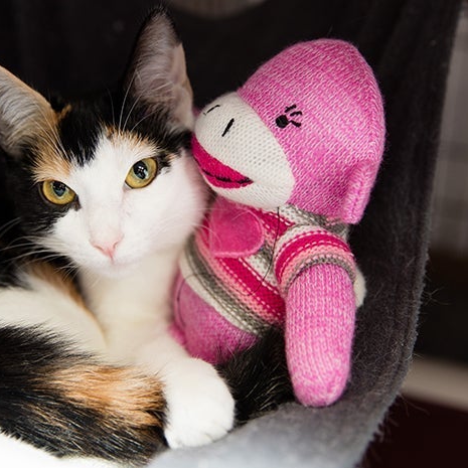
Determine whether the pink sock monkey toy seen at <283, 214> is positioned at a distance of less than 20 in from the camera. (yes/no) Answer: No.
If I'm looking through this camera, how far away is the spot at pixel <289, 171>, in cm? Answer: Approx. 60.6 cm.
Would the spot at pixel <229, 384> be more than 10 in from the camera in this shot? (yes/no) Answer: Yes.
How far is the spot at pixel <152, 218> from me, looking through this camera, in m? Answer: Approx. 0.651 m.
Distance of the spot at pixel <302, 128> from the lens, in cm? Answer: Approx. 60.2 cm.
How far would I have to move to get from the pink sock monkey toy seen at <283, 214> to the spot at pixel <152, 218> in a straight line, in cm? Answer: Approx. 7.8 cm.
